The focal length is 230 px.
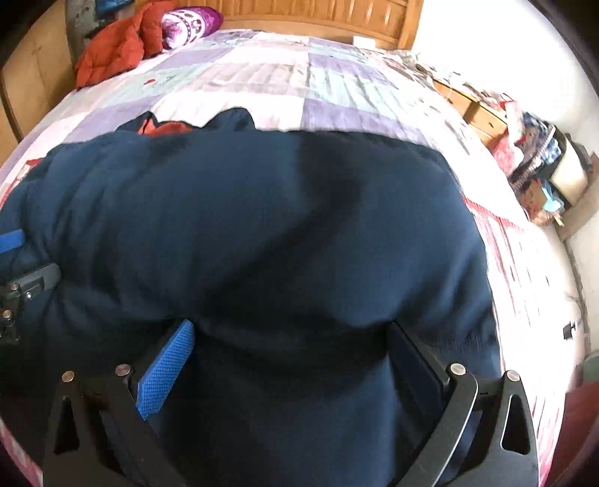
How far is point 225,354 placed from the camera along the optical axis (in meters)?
0.110

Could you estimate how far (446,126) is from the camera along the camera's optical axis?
495mm

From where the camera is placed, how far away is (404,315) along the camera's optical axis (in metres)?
0.115

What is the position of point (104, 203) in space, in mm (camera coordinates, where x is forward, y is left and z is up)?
(119, 135, 33)

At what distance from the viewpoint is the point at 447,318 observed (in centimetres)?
11.4

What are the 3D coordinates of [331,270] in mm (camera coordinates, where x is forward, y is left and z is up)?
(110, -18, -10)

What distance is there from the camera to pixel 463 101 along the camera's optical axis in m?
0.983

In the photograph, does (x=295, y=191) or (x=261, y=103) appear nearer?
(x=295, y=191)

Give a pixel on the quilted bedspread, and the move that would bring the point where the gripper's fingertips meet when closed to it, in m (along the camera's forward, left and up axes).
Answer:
(284, 78), offset (0.334, 0.027, 0.472)

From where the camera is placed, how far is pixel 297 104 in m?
0.379

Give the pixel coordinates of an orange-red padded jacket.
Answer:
(112, 52)

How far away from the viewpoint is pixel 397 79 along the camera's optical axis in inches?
26.21

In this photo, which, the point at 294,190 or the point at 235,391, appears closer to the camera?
the point at 235,391

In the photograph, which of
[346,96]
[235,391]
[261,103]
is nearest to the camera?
[235,391]

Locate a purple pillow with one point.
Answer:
[191,22]

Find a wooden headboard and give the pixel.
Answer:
(318, 18)

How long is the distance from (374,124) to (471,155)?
1.045 feet

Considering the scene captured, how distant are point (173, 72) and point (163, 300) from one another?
774 mm

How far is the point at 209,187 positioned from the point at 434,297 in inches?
5.76

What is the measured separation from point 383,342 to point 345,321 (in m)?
0.027

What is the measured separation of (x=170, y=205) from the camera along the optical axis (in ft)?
0.391
